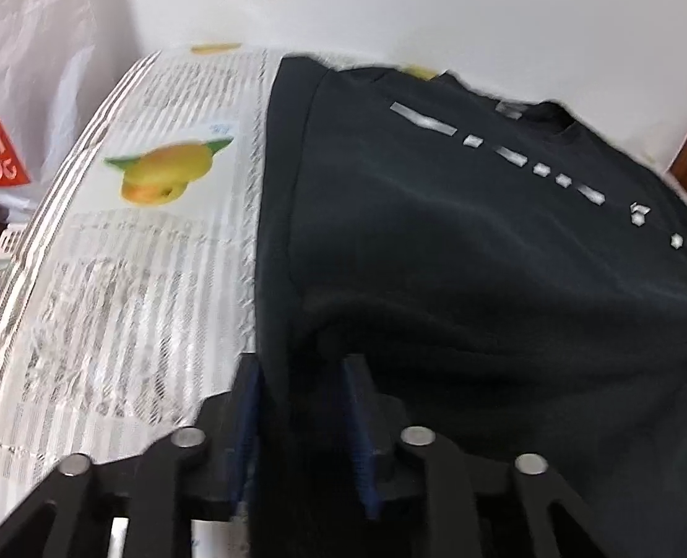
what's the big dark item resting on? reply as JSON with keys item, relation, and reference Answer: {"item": "black shirt", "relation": "on", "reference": "striped table cover with fruit print"}
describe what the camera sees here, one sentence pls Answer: A black two-fingered gripper is over a black shirt with a row of small light marks across it, laid out on a striped, fruit-printed table cover against a white wall.
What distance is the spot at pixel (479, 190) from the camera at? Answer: 24.3cm
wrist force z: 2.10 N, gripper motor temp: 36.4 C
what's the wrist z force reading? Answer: The wrist z force reads 2.10 N.
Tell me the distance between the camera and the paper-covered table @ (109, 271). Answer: 16.1cm
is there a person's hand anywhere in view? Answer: No, no hand visible.
